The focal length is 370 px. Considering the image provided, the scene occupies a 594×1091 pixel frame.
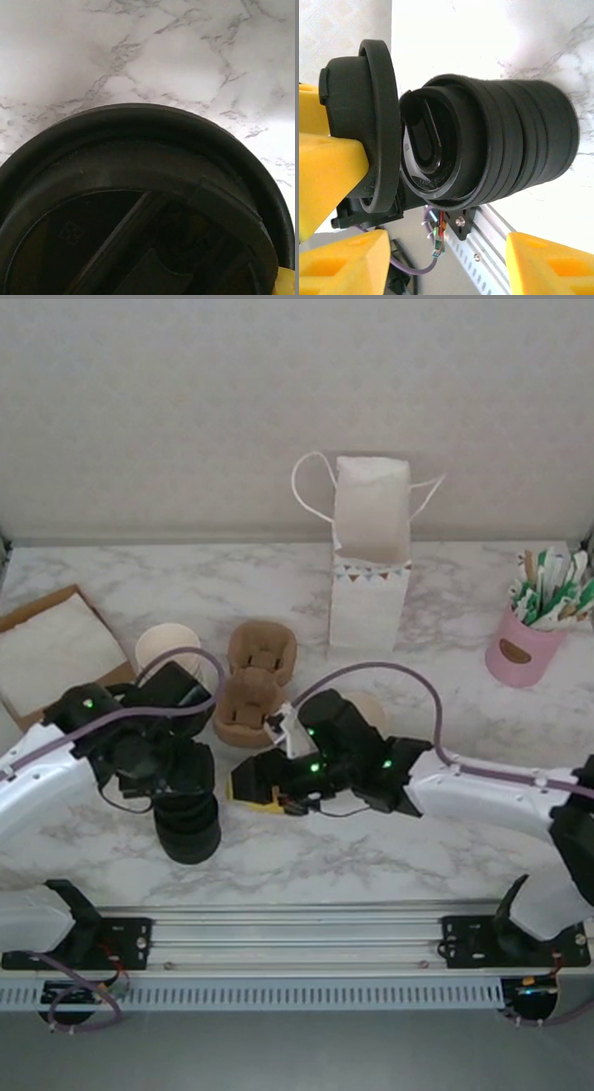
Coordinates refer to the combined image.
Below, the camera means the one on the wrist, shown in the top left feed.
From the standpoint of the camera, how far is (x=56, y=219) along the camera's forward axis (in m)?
0.08

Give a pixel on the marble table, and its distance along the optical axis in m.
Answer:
(108,47), 0.219 m

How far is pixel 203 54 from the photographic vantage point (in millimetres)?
230

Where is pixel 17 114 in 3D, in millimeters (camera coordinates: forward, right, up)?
(219, -79, 20)

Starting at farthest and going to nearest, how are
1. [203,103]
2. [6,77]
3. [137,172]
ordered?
[203,103], [6,77], [137,172]

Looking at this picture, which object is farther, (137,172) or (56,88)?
(56,88)

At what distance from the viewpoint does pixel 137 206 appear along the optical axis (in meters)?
0.08

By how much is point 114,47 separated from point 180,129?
0.14m

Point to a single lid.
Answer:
(127, 270)

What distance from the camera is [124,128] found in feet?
0.29

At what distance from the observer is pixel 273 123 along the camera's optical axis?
0.25 m

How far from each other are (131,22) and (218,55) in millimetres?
57

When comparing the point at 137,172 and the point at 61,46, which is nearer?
the point at 137,172

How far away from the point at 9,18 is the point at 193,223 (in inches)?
7.07

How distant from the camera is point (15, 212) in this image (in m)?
0.08

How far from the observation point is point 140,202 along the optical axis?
0.250ft

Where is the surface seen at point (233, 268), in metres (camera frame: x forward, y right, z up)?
(0.079, 0.019, -0.026)

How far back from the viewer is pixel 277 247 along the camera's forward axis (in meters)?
0.10
